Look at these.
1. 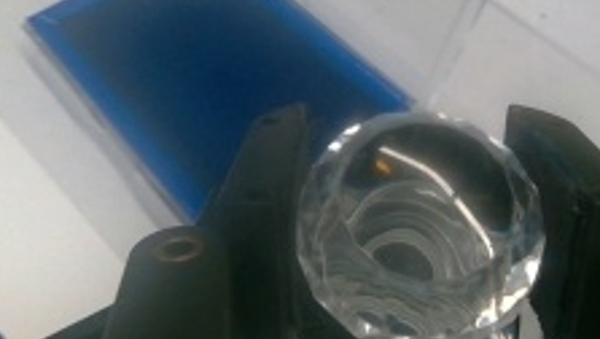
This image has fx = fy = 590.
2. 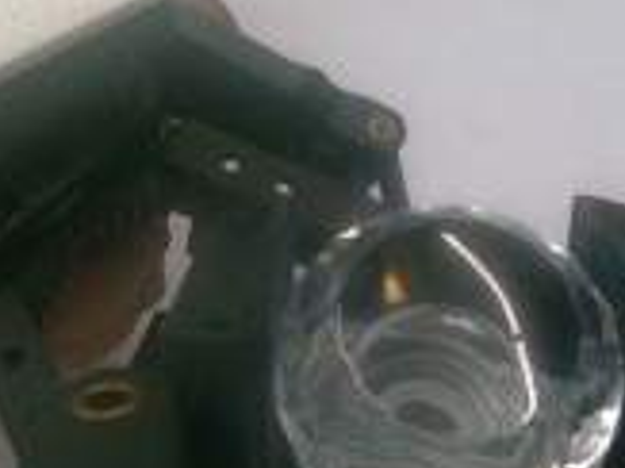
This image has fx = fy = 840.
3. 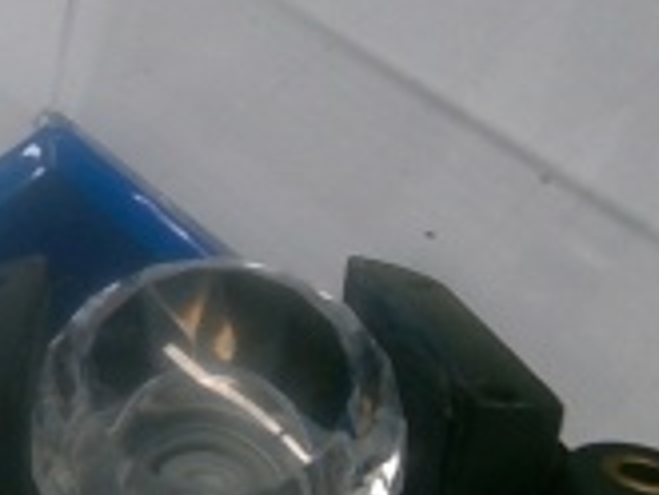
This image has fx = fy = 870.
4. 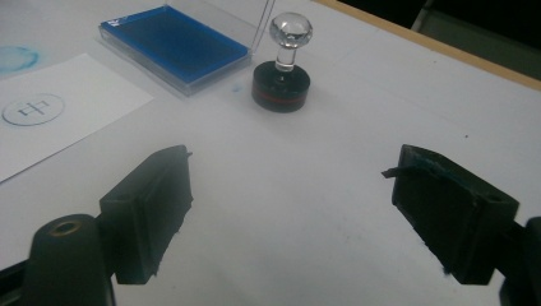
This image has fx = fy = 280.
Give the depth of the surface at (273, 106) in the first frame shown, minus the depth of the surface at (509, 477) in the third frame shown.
128 mm
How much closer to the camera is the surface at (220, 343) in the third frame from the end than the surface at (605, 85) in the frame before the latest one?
147 mm
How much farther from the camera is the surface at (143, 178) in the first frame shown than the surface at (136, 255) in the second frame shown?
48 mm
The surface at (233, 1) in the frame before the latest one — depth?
approx. 229 mm
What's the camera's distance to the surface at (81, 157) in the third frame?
approx. 172 mm
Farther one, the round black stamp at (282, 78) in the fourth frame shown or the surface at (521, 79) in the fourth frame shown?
the surface at (521, 79) in the fourth frame shown
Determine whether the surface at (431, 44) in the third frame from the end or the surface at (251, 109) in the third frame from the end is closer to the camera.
the surface at (251, 109) in the third frame from the end
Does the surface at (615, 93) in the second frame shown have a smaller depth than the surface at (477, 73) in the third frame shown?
no
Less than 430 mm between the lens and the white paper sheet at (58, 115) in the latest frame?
yes
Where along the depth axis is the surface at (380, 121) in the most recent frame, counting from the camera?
approx. 267 mm
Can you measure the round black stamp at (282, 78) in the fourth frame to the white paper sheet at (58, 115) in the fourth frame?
approx. 183 mm
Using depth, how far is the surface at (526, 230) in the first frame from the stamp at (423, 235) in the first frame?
approx. 14 mm
